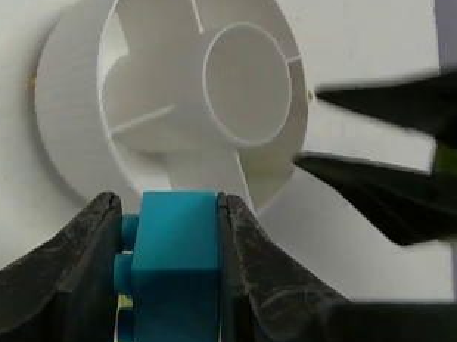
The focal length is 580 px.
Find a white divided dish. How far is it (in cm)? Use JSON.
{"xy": [170, 86], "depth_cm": 29.1}
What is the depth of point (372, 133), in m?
0.565
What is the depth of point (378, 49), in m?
0.581
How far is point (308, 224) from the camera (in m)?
0.497
